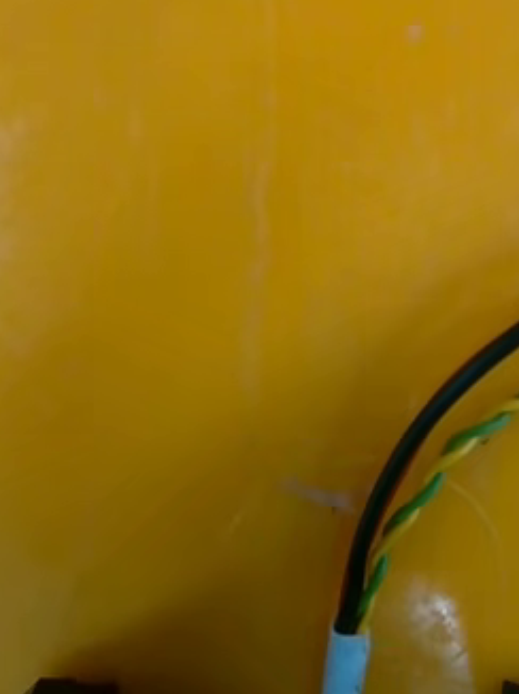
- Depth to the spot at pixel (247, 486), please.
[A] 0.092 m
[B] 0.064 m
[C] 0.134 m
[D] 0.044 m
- A
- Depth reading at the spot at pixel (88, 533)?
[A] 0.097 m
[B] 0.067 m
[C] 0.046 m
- A
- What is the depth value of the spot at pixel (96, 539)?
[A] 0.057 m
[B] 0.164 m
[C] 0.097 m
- C
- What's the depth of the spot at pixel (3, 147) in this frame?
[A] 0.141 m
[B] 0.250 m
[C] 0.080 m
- C
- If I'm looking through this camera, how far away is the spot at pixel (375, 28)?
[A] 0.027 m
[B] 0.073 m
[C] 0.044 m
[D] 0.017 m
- B
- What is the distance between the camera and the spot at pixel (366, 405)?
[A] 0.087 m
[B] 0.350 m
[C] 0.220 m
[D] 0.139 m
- A
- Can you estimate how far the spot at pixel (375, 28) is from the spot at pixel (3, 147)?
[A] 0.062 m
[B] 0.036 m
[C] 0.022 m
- B
